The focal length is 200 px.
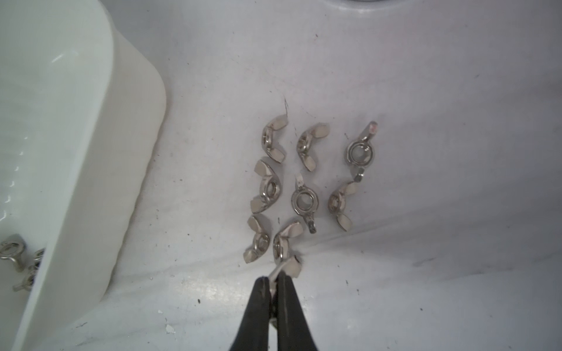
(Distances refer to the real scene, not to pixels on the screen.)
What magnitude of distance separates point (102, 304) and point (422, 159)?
0.29 m

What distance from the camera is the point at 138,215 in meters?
0.17

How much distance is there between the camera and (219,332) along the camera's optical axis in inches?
6.19

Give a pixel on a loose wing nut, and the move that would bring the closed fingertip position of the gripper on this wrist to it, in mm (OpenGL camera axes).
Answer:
(283, 243), offset (5, 5, -46)

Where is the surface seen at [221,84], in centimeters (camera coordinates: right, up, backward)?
(-4.7, 7.4, -17.1)

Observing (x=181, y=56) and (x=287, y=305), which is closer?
(x=287, y=305)

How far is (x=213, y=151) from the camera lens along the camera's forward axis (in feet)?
0.55

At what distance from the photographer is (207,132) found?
170 mm

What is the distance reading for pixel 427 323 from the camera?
137 mm

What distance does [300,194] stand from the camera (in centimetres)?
15.1

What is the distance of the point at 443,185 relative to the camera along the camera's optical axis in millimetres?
140

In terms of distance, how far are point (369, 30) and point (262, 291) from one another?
0.617 ft

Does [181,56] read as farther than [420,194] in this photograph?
Yes

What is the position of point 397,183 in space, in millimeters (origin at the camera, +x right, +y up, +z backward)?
(90, -6, -145)

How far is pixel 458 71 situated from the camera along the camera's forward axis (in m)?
0.14

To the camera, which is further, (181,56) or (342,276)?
(181,56)

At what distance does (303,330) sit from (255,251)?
9.2cm

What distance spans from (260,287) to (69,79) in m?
0.26
